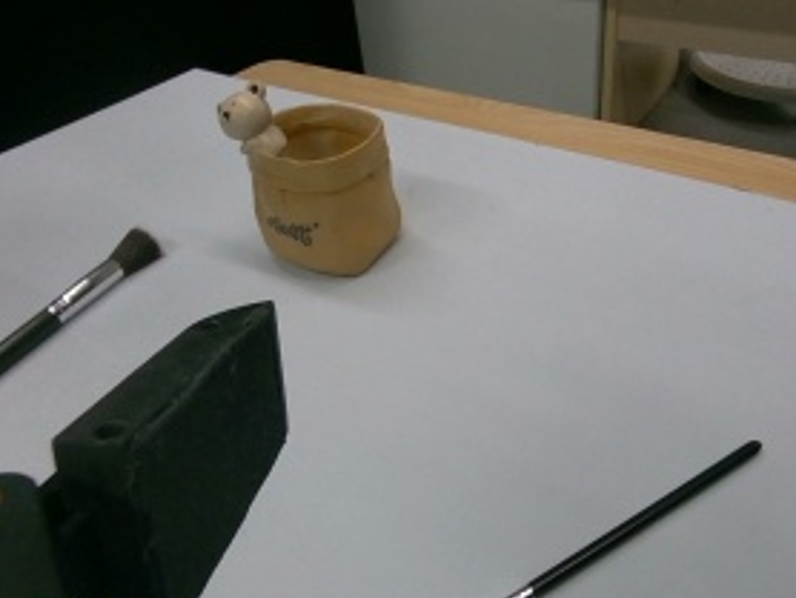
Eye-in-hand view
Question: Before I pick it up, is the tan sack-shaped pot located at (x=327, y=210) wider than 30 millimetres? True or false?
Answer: True

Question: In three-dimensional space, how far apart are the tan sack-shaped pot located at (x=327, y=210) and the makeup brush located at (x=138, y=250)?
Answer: 137 millimetres

